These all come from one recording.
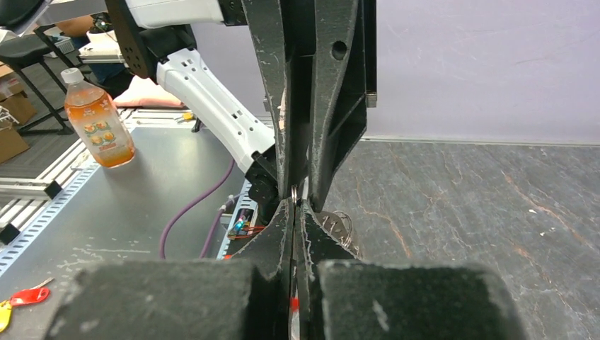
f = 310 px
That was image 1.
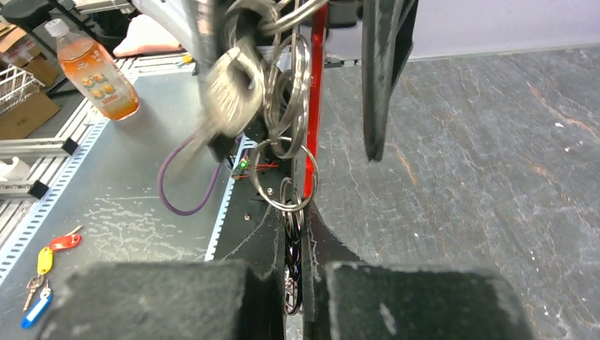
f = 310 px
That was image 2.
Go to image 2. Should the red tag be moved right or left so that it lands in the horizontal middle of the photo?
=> right
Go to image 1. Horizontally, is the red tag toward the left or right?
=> left
